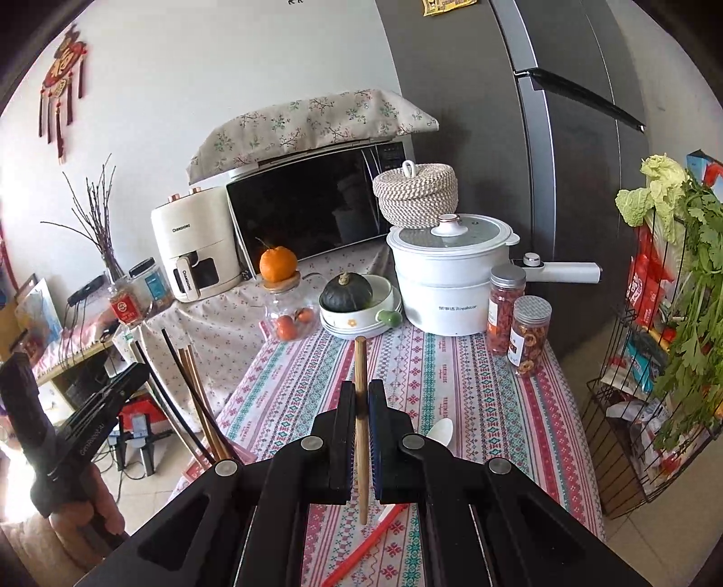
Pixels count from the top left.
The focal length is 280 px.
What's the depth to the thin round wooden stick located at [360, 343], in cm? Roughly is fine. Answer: Around 14 cm.
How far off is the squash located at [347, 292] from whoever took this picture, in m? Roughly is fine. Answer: It's about 0.53 m away.
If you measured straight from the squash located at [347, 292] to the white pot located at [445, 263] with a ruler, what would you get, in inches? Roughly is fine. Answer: 8 in or so.
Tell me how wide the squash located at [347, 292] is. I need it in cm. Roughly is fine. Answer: That'd be about 10 cm.
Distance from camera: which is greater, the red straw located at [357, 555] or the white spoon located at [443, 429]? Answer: It would be the white spoon.
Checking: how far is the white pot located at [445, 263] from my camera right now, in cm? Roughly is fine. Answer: Around 41 cm.
